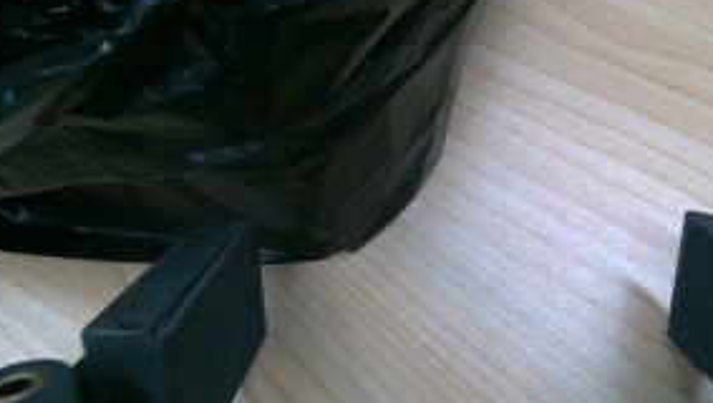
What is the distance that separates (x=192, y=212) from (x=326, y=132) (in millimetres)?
32

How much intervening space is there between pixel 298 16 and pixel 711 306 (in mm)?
69

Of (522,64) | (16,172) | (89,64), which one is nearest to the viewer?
(89,64)

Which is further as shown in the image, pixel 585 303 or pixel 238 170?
pixel 585 303

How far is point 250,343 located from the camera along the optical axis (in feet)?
0.327

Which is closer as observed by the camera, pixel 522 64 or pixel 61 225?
pixel 61 225

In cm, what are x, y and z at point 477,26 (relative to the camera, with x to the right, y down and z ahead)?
(3.1, -4.5, 13.8)

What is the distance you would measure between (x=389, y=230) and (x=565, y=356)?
0.042 m

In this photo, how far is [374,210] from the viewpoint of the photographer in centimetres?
10.0

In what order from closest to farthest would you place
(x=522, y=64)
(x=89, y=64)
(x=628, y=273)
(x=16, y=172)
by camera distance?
(x=89, y=64) → (x=16, y=172) → (x=628, y=273) → (x=522, y=64)

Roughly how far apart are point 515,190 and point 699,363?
1.87 inches

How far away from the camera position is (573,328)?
0.322 ft

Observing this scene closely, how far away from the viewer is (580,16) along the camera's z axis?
13.7 centimetres

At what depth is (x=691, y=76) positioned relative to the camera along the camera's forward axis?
12.5cm

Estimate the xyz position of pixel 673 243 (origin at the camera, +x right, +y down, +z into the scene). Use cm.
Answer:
(6.4, 0.8, 10.4)

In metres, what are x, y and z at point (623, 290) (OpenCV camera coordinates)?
(0.051, 0.017, 0.100)

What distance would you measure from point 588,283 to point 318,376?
0.054 meters

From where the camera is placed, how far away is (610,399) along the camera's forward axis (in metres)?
0.091

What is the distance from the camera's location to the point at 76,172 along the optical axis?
0.261 ft

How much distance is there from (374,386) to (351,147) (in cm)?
4.5

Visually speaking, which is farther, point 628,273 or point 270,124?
point 628,273

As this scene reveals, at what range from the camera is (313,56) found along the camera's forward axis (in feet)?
0.210

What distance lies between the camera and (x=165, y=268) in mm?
75
